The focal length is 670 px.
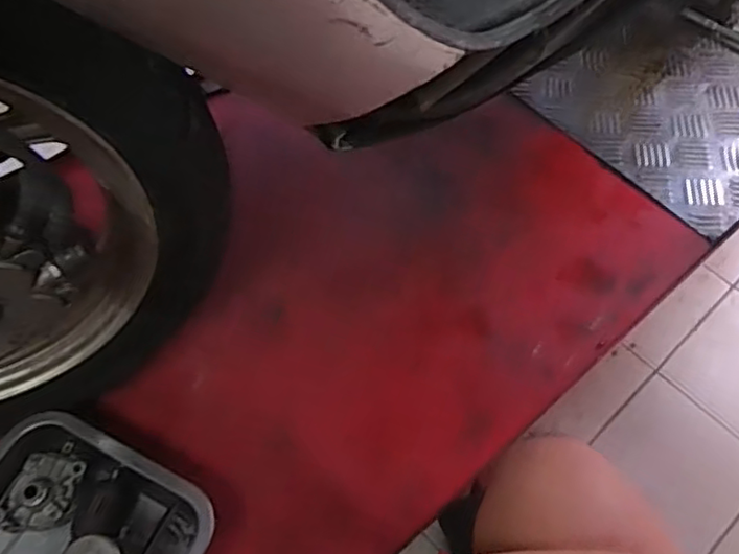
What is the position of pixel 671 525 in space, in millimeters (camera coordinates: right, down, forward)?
(398, 328, 847)

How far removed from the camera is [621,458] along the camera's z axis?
2.965 ft

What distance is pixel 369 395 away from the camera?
65.0 cm

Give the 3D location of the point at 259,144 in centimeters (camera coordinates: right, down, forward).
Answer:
(-12.6, -15.4, 79.6)

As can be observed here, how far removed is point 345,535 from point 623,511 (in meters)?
0.271

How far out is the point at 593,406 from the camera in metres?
0.943

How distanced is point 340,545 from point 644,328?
61.6 centimetres

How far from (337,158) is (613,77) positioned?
353mm

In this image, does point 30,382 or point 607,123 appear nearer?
point 30,382

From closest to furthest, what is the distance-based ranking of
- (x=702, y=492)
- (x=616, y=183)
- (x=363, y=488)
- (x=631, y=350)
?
(x=363, y=488) < (x=616, y=183) < (x=702, y=492) < (x=631, y=350)

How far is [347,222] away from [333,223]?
1.5 centimetres

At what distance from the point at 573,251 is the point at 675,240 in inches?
4.23

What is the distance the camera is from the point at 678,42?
32.33 inches

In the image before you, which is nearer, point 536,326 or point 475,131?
point 536,326

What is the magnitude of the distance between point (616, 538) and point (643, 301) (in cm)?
33.2

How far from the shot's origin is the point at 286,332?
69.1cm

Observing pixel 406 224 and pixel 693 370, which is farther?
pixel 693 370

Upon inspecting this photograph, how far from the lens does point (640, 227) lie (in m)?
0.695

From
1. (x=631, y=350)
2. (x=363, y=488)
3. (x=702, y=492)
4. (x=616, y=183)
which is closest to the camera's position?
(x=363, y=488)

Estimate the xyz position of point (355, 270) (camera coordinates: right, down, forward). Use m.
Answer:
(-0.013, -0.007, 0.717)

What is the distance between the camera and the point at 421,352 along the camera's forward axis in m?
0.665

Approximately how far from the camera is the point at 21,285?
0.443m

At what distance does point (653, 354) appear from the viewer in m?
0.956
